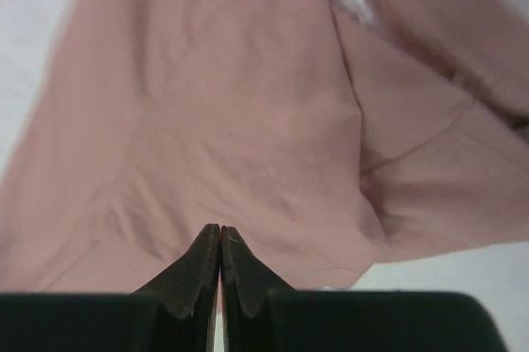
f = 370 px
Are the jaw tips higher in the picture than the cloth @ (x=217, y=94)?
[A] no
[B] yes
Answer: A
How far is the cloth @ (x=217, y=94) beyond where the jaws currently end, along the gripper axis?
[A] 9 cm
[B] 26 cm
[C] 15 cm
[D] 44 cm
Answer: A
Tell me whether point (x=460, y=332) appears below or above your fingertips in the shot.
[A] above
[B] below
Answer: B
